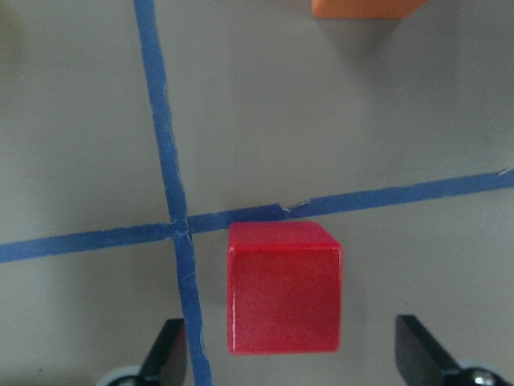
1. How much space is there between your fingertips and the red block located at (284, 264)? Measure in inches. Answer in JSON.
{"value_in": 1.2}
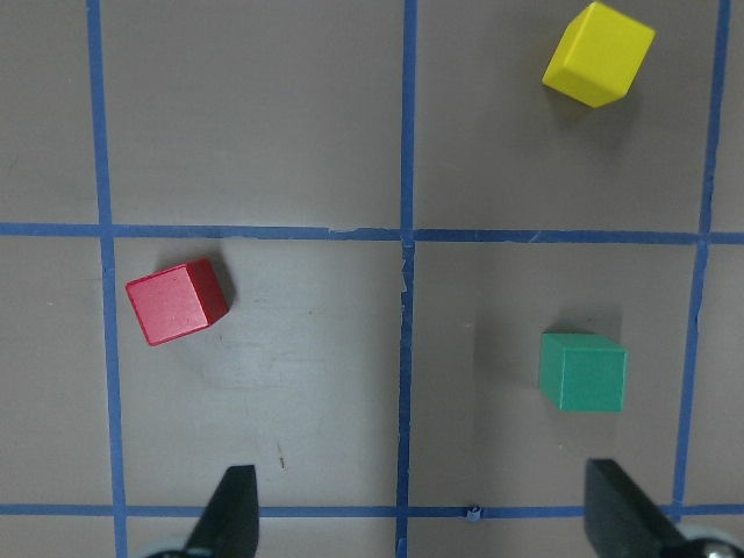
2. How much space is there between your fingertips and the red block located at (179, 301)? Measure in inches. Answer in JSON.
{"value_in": 10.7}
